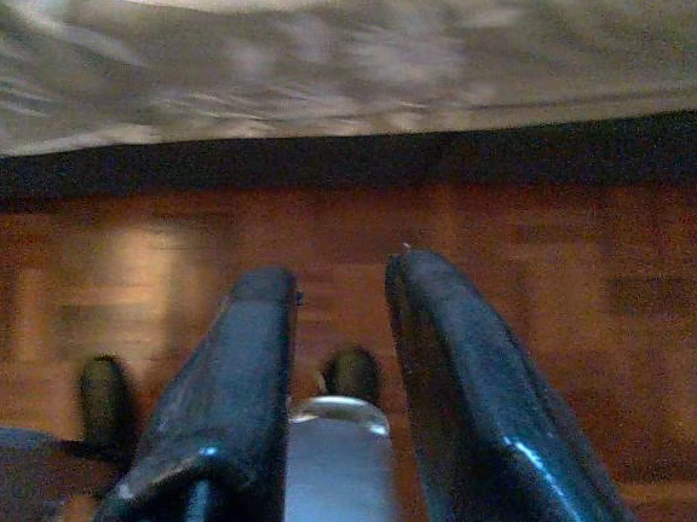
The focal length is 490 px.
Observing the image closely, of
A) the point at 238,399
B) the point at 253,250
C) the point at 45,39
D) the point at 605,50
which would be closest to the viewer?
the point at 238,399

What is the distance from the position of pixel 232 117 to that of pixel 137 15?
0.491 ft

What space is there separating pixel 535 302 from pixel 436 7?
50.0 cm

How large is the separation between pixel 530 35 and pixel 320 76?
0.544ft

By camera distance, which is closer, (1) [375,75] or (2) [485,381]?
(2) [485,381]

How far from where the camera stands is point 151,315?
69.5 centimetres

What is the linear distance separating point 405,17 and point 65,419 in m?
0.680

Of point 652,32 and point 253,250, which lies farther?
point 253,250

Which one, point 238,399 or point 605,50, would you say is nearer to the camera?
point 238,399

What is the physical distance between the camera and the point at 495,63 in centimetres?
39.3

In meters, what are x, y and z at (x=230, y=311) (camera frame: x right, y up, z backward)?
(-0.018, -0.008, -0.073)

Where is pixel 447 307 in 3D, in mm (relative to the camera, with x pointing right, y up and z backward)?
(15, -7, -73)

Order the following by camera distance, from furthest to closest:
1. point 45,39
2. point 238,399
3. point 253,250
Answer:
point 253,250 > point 45,39 > point 238,399

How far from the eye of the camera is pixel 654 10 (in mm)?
342

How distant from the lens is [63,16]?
30.6cm

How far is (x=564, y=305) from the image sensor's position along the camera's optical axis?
72.0 cm

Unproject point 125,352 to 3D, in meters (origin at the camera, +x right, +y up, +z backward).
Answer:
(-0.320, -0.131, -0.685)

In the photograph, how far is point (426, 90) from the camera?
0.430 meters

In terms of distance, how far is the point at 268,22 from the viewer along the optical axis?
33.2cm

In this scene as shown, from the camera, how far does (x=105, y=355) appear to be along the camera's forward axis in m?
0.634

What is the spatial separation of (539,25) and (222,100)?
10.42 inches

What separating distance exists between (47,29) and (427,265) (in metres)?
0.350

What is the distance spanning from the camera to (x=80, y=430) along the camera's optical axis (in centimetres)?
59.9
